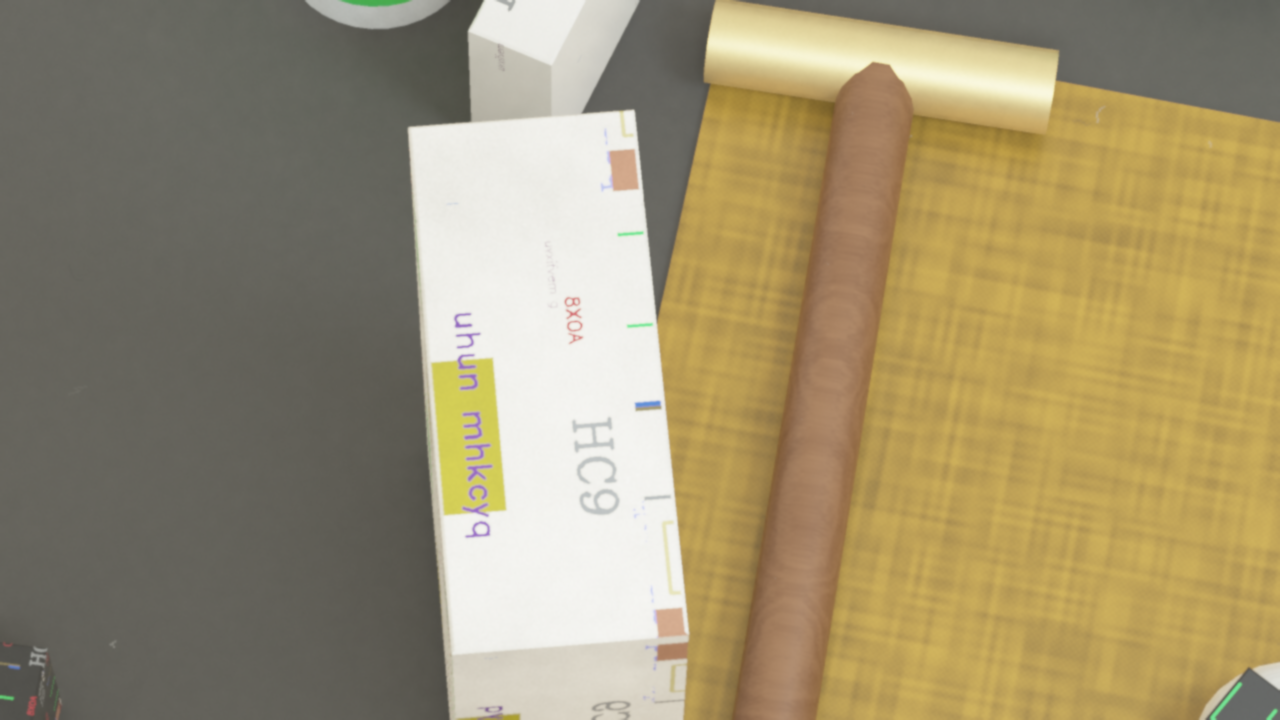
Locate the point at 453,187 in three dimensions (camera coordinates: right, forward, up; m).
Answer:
(-0.050, 1.329, 0.046)

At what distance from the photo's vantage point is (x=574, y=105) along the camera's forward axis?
1571mm

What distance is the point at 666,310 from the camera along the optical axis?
1.557 m

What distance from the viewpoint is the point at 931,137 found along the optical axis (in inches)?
62.33

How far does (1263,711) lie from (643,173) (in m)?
0.341

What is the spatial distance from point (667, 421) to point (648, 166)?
90 millimetres

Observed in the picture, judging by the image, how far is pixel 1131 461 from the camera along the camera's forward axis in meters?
1.538

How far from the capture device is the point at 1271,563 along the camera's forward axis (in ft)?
5.003

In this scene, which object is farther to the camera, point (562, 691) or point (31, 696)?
point (31, 696)

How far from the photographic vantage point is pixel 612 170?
1.332 m

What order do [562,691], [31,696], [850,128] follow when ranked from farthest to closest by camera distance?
[850,128]
[31,696]
[562,691]

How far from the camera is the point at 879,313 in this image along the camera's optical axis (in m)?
1.540

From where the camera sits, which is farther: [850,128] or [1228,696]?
[850,128]

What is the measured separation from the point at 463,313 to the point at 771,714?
217 millimetres

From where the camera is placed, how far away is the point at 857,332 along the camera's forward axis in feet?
5.015

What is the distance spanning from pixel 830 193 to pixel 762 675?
0.163 m

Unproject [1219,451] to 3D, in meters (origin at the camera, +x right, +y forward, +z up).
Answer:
(0.180, 1.540, -0.028)

